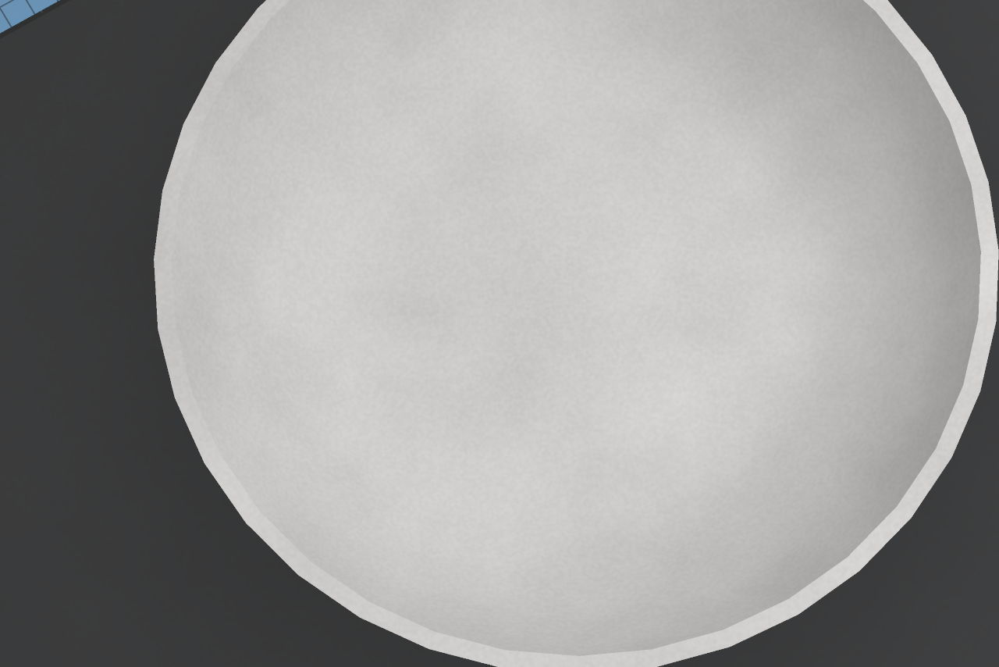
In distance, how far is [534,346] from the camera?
0.512 metres

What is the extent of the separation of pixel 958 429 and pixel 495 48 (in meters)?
0.111

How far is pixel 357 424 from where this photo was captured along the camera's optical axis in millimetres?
506

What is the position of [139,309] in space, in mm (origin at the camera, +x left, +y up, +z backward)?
(65, 4, -520)

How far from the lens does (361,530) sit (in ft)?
1.614

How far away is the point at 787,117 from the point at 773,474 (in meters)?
0.066

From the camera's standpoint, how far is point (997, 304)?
1.693ft

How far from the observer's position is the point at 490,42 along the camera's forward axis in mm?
524

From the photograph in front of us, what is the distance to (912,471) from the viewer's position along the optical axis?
0.481m

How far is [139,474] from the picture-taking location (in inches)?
20.11

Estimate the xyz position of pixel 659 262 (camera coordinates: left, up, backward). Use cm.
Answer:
(-2.9, 1.3, -51.6)

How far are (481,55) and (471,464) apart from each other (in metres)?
0.076

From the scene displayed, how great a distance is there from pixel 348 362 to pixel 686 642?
82mm

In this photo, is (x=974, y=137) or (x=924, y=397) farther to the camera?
(x=974, y=137)

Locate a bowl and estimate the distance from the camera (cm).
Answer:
(576, 309), 51.3 cm

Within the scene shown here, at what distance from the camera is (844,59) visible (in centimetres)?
51.1
